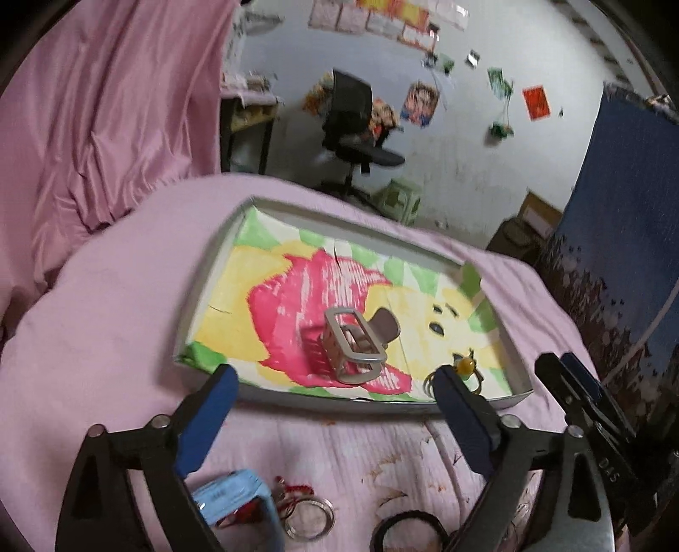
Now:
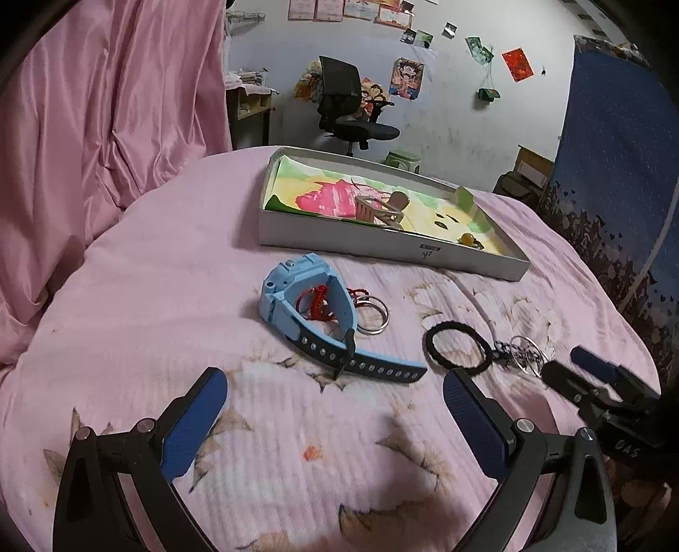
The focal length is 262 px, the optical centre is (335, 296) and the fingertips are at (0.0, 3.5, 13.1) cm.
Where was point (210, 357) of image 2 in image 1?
out of view
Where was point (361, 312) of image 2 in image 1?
[300, 515]
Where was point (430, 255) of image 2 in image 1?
[412, 413]
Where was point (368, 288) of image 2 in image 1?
[315, 477]
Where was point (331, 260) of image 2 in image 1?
[275, 424]
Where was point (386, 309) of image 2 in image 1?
[332, 510]
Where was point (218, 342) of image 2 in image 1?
out of view
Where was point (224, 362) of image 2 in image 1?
out of view
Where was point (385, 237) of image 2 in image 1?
[351, 405]
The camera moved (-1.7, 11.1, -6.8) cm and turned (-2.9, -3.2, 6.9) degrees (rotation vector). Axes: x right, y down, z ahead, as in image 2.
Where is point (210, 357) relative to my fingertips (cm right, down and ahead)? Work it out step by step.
In image 1: out of view, so can't triangulate
Estimated depth ≈ 11.3 cm
Right of the camera ≈ -6.0 cm
Down from the camera ≈ 2.9 cm
From the fingertips = (right, down, depth) - fingertips = (-6.0, 2.9, 11.3) - (0.0, 3.5, 13.1) = (-6.0, -0.6, -1.8) cm
Between the fingers? no
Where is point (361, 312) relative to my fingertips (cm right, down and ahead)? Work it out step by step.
In image 1: (300, 515)
Lens distortion: too large to triangulate
Estimated depth ≈ 18.5 cm
Right of the camera = (x - centre x) * depth / focal length = (361 - 335) * 18.5 / 262 = 1.8 cm
Down from the camera = (y - centre y) * depth / focal length = (312 - 296) * 18.5 / 262 = 1.1 cm
From the fingertips = (right, down, depth) - fingertips = (1.8, 1.1, 18.5) - (0.0, 3.5, 13.1) = (1.8, -2.4, 5.4) cm
Between the fingers? no
